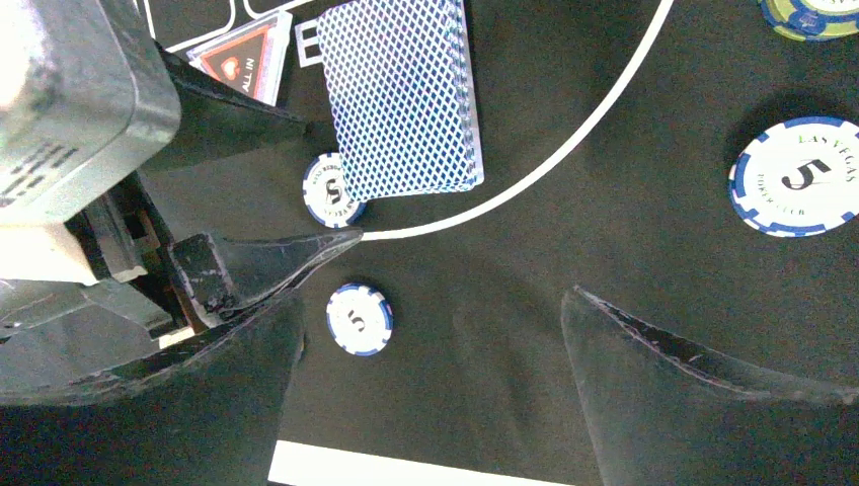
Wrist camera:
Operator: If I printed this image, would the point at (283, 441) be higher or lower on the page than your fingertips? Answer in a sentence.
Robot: The point at (283, 441) is lower in the image.
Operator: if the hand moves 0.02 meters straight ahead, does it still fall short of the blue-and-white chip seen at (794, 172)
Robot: yes
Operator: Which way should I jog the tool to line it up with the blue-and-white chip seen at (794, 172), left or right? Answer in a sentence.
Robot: The lateral correction needed for the blue-and-white chip seen at (794, 172) is to the right.
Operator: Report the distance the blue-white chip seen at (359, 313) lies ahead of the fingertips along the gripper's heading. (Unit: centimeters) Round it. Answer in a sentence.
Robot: The approach-axis offset between the TCP and the blue-white chip seen at (359, 313) is 4 centimeters.
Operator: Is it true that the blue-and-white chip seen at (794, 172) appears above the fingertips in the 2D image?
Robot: Yes.
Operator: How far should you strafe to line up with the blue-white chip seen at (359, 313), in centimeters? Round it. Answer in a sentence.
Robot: Lining my fingers up with the blue-white chip seen at (359, 313) takes a sideways move of 4 centimeters to the left.
